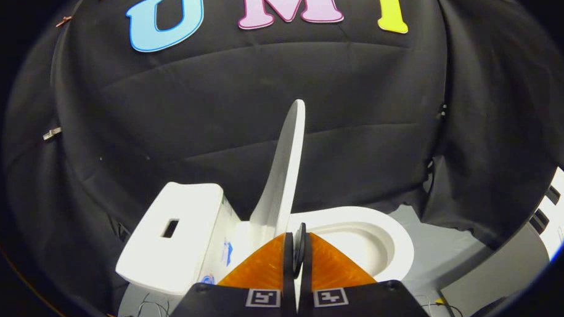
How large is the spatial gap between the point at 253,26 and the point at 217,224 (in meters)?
0.670

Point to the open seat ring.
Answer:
(375, 234)

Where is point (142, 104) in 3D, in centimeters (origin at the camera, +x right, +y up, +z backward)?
(-50.2, 21.6, -57.1)

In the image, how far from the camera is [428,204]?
0.947 metres

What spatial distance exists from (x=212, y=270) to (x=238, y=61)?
65.8 centimetres

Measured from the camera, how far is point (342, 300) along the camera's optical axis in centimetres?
6.0

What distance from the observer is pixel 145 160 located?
2.207 ft

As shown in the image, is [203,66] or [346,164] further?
[346,164]

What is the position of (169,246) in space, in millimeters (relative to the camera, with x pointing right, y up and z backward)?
(-223, -196, -315)

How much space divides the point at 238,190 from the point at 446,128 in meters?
1.076

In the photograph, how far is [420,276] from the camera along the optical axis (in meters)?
0.609

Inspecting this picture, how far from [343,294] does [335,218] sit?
0.547m

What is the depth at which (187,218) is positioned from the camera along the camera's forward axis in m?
0.402

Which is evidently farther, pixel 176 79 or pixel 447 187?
pixel 447 187

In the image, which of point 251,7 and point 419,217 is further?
point 419,217

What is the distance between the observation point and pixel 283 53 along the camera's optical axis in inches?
22.89

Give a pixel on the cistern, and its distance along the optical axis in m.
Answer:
[173, 234], 0.349 m

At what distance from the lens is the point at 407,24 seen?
53.6cm

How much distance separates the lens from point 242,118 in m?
0.670
